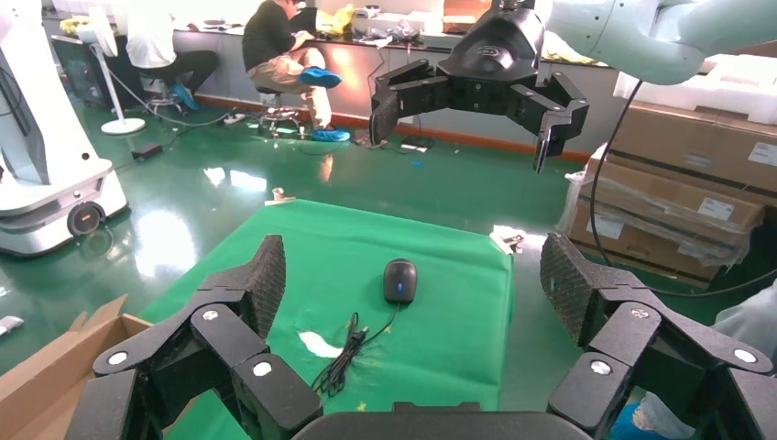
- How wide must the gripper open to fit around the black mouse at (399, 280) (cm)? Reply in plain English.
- Side to side, the width of the black mouse at (399, 280) is about 5.9 centimeters.
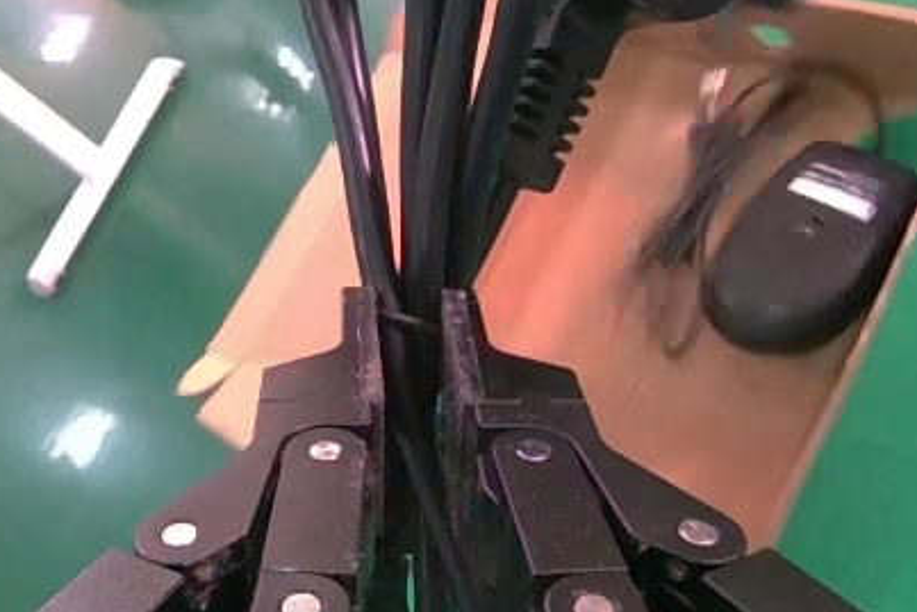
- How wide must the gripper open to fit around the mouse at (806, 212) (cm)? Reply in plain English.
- Side to side, the width of the mouse at (806, 212) is about 6.4 centimeters.
